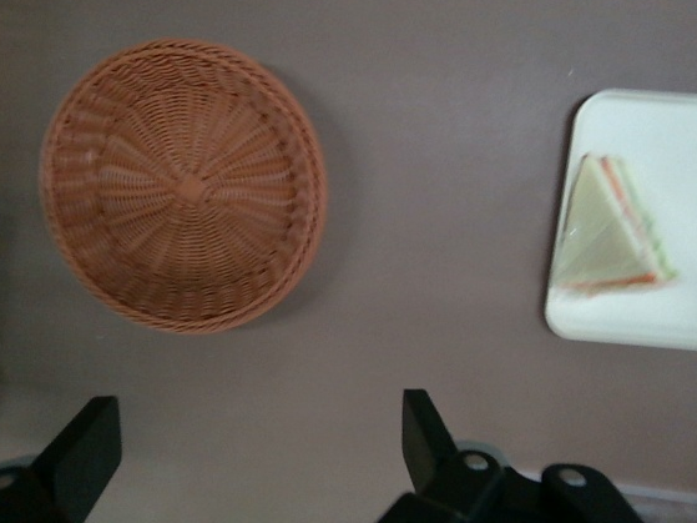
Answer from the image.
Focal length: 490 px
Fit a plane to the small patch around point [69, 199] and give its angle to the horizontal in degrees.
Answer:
55 degrees
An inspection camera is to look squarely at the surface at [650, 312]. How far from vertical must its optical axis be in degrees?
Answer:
0 degrees
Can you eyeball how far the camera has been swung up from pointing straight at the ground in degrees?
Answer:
13 degrees
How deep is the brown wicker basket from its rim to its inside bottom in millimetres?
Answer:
44 mm
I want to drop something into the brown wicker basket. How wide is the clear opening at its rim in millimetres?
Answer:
274 mm
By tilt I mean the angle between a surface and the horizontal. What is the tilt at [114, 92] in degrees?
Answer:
56 degrees
